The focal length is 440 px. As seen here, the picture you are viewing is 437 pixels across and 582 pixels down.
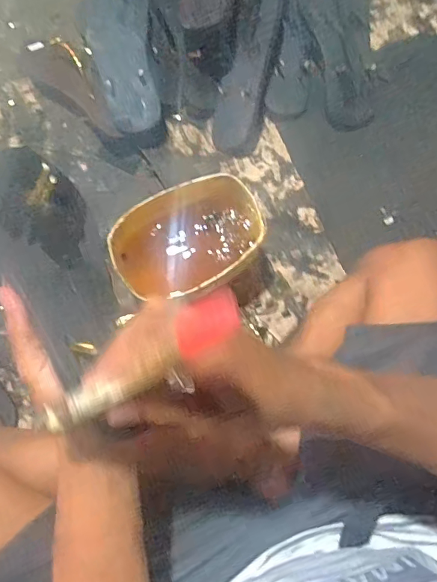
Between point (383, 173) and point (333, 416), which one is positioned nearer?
point (333, 416)

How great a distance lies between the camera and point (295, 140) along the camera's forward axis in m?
0.688

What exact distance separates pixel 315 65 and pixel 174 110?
221mm

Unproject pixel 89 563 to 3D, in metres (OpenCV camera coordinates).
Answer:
(-0.092, 0.192, 0.313)

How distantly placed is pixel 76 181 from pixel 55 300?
0.401 m

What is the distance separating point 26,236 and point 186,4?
489 mm

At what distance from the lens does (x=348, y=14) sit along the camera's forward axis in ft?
2.133

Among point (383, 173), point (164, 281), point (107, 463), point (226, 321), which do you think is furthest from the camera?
point (383, 173)

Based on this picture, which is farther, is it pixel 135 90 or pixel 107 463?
pixel 135 90

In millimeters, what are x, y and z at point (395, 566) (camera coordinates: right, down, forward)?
(118, 186, 315)

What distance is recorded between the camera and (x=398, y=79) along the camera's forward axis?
0.675 metres

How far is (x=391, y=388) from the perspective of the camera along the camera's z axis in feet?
1.011

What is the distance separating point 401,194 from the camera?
666 mm

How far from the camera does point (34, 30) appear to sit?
719 millimetres

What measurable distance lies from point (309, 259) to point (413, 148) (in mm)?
223

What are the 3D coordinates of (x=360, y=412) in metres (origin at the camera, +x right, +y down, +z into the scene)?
(0.092, 0.079, 0.299)

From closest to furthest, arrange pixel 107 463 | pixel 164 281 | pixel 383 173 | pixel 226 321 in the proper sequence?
1. pixel 226 321
2. pixel 107 463
3. pixel 164 281
4. pixel 383 173

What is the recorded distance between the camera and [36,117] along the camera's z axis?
0.684 meters

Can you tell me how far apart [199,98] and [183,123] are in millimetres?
47

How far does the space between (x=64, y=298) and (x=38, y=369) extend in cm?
5.7

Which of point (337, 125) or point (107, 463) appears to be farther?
point (337, 125)

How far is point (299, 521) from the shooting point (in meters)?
0.482

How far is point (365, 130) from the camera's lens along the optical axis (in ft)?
2.208
